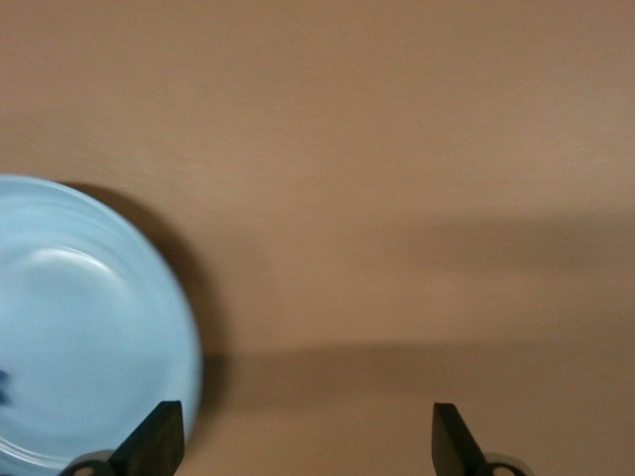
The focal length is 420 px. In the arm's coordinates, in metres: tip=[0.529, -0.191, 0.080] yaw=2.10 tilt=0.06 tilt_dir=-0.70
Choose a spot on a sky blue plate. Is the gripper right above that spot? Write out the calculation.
Sky blue plate: at (88, 333)
Where the gripper would land: (325, 355)
Error right in the image ≈ -0.143 m
Error up in the image ≈ 0.014 m
Image right, in the arm's axes = (cos(yaw), sin(yaw)) = (cos(2.10), sin(2.10)) = (-0.505, 0.863)
Image up, in the arm's axes = (-sin(yaw), cos(yaw)) = (-0.863, -0.505)
Move = error right × image right + error up × image up = -0.143 × (-0.505, 0.863) + 0.014 × (-0.863, -0.505) = (0.060, -0.130) m
New position = tip + move = (0.529, -0.191) + (0.060, -0.130) = (0.589, -0.321) m
Length of the move = √(0.060² + (-0.130)²) = 0.143 m
Lined up (within 0.02 m)? 0.143 ≥ 0.02, so no
